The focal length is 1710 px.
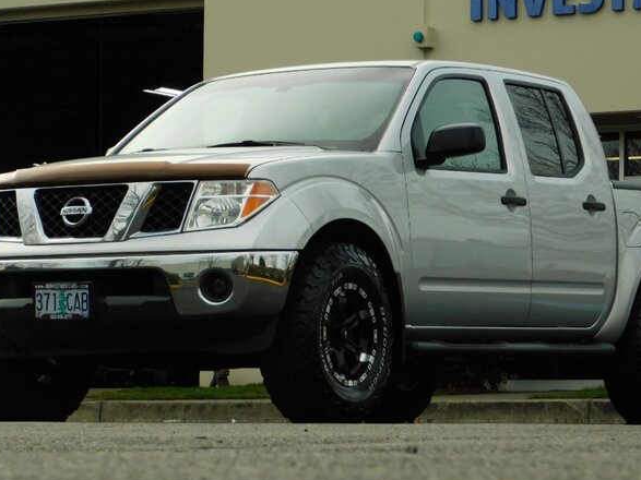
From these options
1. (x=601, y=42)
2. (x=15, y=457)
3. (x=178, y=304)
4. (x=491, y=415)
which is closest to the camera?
(x=15, y=457)

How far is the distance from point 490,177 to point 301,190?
5.18 feet

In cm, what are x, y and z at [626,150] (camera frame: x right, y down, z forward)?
(343, -101, 1919)

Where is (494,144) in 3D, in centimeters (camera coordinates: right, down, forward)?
(92, -51, 905)

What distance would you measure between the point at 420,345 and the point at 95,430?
2.01 m

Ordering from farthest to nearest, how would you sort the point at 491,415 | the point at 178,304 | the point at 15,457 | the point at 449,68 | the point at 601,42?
the point at 601,42 → the point at 491,415 → the point at 449,68 → the point at 178,304 → the point at 15,457

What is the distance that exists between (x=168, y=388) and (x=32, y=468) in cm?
1177

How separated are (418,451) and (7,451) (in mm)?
1251

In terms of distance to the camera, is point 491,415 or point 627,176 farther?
point 627,176

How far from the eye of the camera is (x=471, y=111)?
9.06m

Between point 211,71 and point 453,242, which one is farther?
point 211,71

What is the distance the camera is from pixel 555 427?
749 cm

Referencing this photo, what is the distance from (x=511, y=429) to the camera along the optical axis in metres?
6.98

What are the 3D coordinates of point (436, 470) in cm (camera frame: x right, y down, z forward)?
(25, 50, 369)

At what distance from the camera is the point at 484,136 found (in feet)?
27.0

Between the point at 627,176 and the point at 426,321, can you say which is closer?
the point at 426,321

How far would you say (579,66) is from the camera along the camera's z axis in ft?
60.4

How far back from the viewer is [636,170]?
19.2 metres

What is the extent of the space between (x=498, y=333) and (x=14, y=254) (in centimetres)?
251

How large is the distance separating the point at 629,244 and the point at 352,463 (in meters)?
5.78

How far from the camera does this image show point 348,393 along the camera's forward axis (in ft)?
24.9

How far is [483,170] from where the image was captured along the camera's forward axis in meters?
8.81

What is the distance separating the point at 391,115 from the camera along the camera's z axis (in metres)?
8.42
